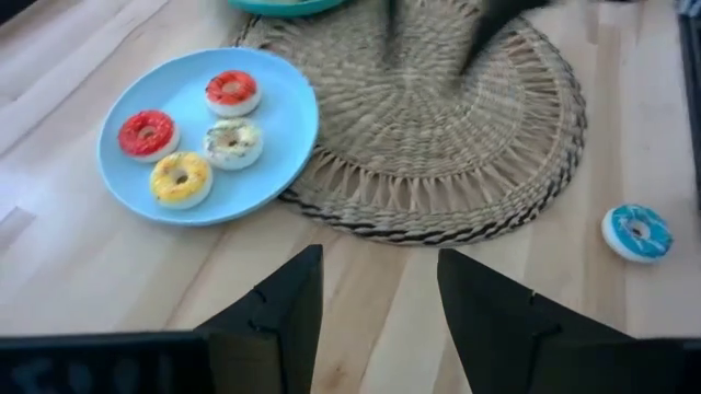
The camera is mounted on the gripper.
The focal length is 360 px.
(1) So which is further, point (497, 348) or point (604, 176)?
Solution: Point (604, 176).
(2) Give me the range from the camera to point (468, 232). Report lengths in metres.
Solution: 0.286 m.
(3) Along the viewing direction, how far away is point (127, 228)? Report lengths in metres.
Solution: 0.277 m.
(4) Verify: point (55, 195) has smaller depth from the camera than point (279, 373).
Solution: No.
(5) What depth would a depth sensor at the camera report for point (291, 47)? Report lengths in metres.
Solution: 0.381 m.
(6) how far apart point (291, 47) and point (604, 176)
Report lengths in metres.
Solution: 0.334 m.
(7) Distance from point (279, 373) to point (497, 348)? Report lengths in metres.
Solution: 0.045 m.
